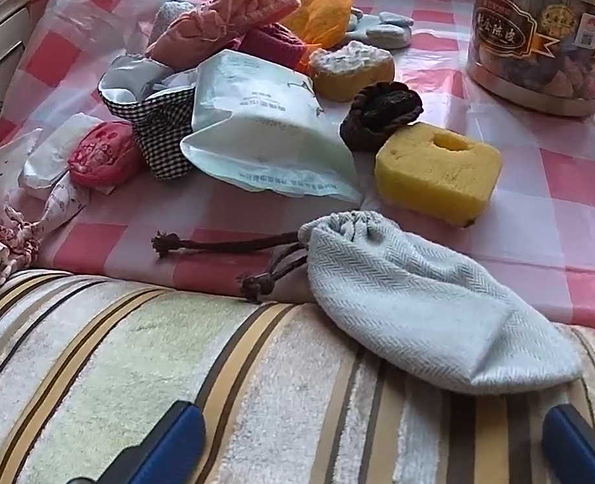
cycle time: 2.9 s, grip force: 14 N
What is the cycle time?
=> 2.9 s
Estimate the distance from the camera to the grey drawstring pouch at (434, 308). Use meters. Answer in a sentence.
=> Measured from the camera, the grey drawstring pouch at (434, 308) is 0.127 m away.
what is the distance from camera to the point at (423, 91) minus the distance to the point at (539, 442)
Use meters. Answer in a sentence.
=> From the viewpoint, the point at (423, 91) is farther than the point at (539, 442) by approximately 0.223 m.
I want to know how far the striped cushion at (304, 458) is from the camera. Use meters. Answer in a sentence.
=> The camera sees the striped cushion at (304, 458) at a depth of 0.099 m.
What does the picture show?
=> A gripper's blue-tipped fingers reach over a striped fabric surface towards a drawstring pouch, with a packet, a sponge and other small items on a checked cloth behind.
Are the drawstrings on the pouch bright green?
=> No, they're dark brown.
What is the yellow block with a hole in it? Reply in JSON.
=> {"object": "sponge"}
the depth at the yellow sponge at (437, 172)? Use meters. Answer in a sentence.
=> The yellow sponge at (437, 172) sits 0.202 m from the camera.
